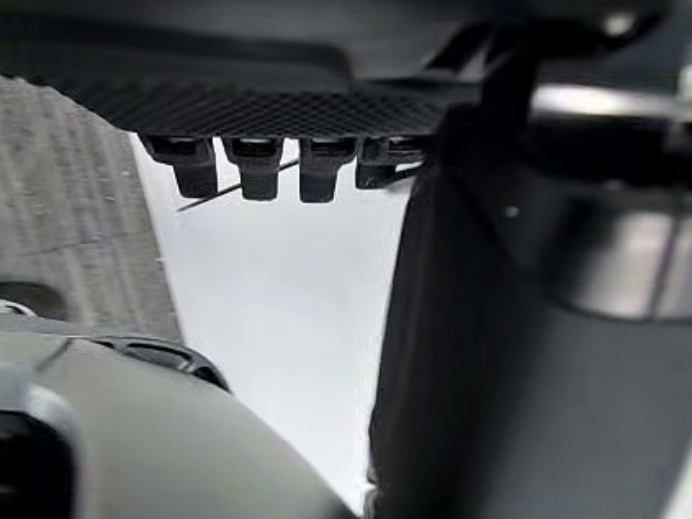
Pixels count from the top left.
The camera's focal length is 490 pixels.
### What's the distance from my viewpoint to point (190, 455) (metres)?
The depth is 0.060 m.

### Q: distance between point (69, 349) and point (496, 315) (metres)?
About 0.071 m, straight-line.

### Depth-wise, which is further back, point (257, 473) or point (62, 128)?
Point (62, 128), I'd say.

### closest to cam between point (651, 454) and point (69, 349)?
Should be point (651, 454).

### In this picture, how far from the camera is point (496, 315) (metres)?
About 0.048 m from the camera.

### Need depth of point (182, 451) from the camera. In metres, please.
Estimated at 0.061 m.

